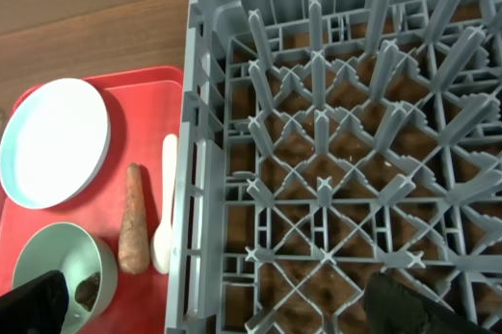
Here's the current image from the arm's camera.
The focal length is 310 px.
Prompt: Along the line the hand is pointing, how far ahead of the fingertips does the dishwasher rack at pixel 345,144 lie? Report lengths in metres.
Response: about 0.219 metres

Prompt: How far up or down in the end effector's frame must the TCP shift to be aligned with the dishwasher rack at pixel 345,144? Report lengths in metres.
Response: 0.031 metres down

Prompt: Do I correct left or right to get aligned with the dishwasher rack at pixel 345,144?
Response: right

